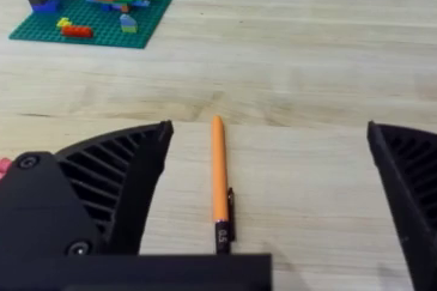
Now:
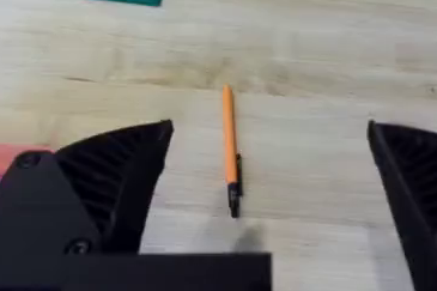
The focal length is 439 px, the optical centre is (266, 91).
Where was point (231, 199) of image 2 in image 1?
[219, 241]
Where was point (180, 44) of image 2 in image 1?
[163, 81]
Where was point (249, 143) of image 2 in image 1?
[244, 177]
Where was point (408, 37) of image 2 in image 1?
[427, 69]
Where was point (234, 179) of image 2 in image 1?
[223, 216]
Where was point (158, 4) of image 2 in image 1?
[143, 46]
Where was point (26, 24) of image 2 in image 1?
out of view
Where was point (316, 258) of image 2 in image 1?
out of view
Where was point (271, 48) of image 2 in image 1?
[269, 82]
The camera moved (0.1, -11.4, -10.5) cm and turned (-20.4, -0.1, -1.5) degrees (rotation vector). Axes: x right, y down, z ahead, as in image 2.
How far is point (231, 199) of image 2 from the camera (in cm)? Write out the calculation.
Match in image 1: (219, 241)
Lens distortion: small
Without the rotation = (219, 241) rotated by (20.4, 0.1, 1.5) degrees = (221, 78)
Parallax in y = 78 - 199 = -121 px
Pixels from centre = 78 - 91 = -13 px
Depth = (focal length * move down - pixels from centre * move ahead) / parallax = (439 * (-11.4) - (-13) * (-10.5)) / (-121) = (-5004.6 - 136.5) / (-121) = -5141.1 / (-121) = 42.5 cm
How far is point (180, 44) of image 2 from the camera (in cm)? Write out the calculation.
Match in image 1: (163, 81)
Lens distortion: small
Without the rotation = (163, 81) rotated by (20.4, 0.1, 1.5) degrees = (158, -87)
Parallax in y = -87 - 44 = -131 px
Pixels from centre = -87 - 91 = -178 px
Depth = (focal length * move down - pixels from centre * move ahead) / parallax = (439 * (-11.4) - (-178) * (-10.5)) / (-131) = (-5004.6 - 1869) / (-131) = -6873.6 / (-131) = 52.5 cm
